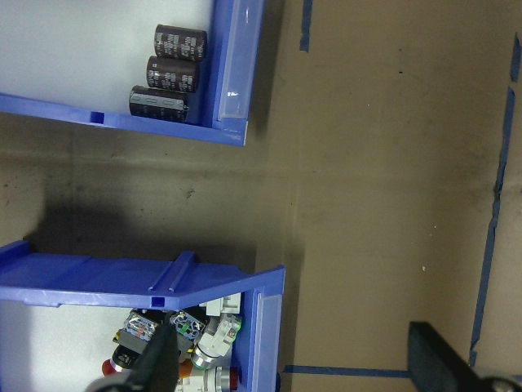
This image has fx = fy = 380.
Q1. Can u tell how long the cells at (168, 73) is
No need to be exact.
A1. 5 centimeters, roughly.

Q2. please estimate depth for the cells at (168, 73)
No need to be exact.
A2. It's about 37 centimeters away.

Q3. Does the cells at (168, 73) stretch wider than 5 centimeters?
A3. No.

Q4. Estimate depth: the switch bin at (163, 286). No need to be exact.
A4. Depth: 33 centimeters.

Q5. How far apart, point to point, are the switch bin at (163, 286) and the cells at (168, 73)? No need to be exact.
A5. Roughly 20 centimeters.

